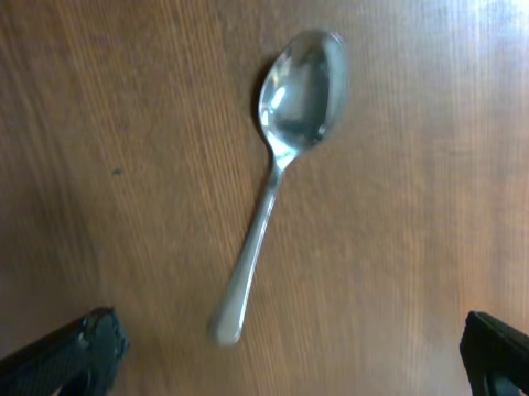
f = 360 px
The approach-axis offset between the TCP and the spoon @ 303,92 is 121 mm.
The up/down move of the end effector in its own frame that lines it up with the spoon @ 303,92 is 43 mm up.
